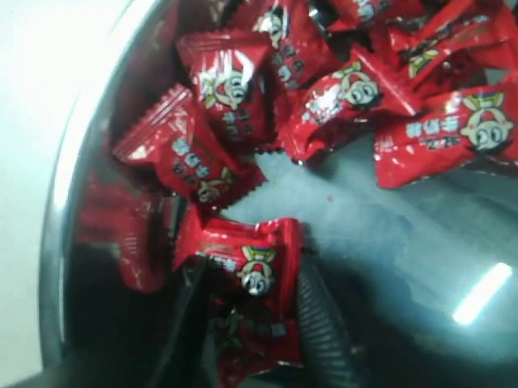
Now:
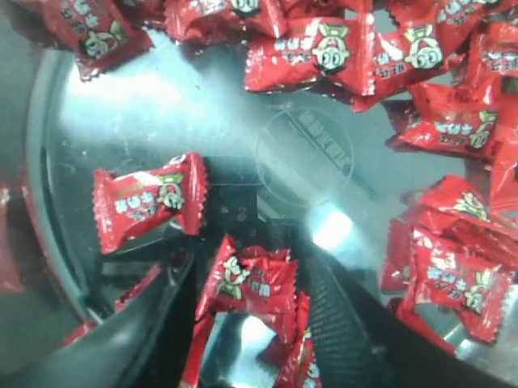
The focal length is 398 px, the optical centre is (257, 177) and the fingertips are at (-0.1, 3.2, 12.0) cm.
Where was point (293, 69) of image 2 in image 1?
[438, 156]
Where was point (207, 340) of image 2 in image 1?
out of view
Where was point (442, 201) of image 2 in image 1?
out of view
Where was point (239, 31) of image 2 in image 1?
[361, 127]
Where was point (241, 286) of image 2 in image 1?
out of view
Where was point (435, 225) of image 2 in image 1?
out of view
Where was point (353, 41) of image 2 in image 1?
[513, 108]
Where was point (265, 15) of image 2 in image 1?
[389, 98]
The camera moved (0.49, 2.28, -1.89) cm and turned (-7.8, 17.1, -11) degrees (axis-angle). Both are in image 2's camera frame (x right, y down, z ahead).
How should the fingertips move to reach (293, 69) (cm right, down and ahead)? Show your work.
In image 1: (438, 156)
Lens distortion: small
With the camera's turn undone = (438, 156) rotated by (7.8, -17.1, 11) degrees = (316, 127)
Disparity in y = 127 - 69 = 58 px
Pixels from centre = 127 - 177 = -50 px
Depth = (focal length * move down - pixels from centre * move ahead) / disparity = (398 * 2.28 - (-50) * (-1.89)) / 58 = (907.44 - 94.5) / 58 = 812.94 / 58 = 14.0 cm
Right of the camera = (x - centre x) * depth / focal length = (293 - 257) * 14.0 / 398 = 1.3 cm
Down from the camera = (y - centre y) * depth / focal length = (69 - 177) * 14.0 / 398 = -3.8 cm
From the fingertips = (right, down, depth) - fingertips = (1.3, -3.8, 14.0) - (-0.1, 3.2, 12.0) = (1.4, -7.0, 2.0) cm
Would closing now pinch that exact spot? no
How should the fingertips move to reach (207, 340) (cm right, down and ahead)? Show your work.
In image 1: out of view, so can't triangulate
Depth ≈ 14.4 cm
Right of the camera = (x - centre x) * depth / focal length = (207 - 257) * 14.4 / 398 = -1.8 cm
Down from the camera = (y - centre y) * depth / focal length = (340 - 177) * 14.4 / 398 = 5.9 cm
From the fingertips = (right, down, depth) - fingertips = (-1.8, 5.9, 14.4) - (-0.1, 3.2, 12.0) = (-1.7, 2.7, 2.4) cm
Would closing now pinch that exact spot? no
